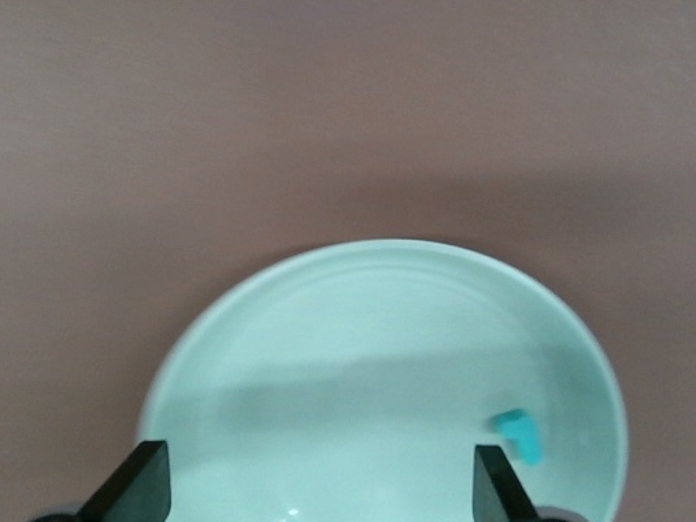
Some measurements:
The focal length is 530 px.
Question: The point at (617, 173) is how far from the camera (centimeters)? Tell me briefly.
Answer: I'd estimate 21.5 centimetres.

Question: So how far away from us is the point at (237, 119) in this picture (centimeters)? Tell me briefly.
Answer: It's about 20.9 centimetres away.

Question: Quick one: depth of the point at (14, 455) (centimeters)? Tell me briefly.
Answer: Roughly 24.1 centimetres.

